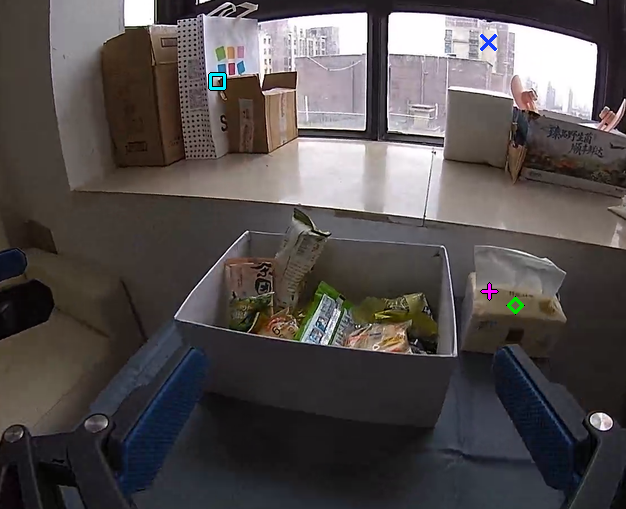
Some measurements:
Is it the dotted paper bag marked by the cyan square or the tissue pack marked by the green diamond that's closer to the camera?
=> the tissue pack
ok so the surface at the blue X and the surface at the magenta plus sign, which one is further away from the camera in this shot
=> the surface at the blue X
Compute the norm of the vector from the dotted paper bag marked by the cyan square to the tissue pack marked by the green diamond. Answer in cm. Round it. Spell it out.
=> eighty-six centimetres
